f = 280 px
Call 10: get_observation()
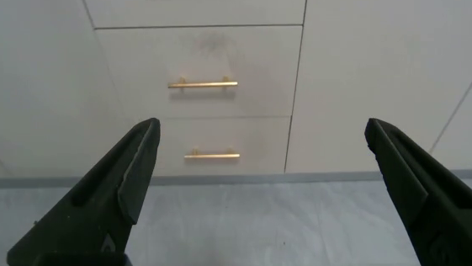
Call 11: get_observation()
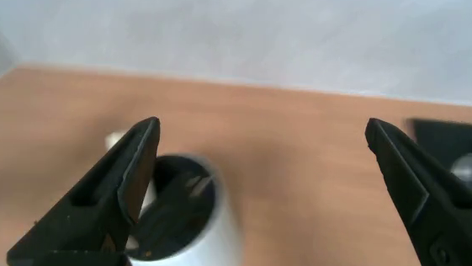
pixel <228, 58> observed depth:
78.5 centimetres
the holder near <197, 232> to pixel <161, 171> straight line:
10.9 centimetres
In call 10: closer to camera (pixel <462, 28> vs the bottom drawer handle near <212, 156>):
pixel <462, 28>
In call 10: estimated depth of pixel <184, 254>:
79.6 centimetres
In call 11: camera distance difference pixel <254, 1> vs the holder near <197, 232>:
30.9 centimetres
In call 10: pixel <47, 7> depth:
51.8 centimetres
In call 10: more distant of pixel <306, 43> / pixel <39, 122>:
pixel <39, 122>
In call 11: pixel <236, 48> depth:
74.8 centimetres
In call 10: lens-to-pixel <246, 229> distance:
83.2 centimetres
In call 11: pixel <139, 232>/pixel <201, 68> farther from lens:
pixel <201, 68>
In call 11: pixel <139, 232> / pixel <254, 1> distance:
55.1 centimetres
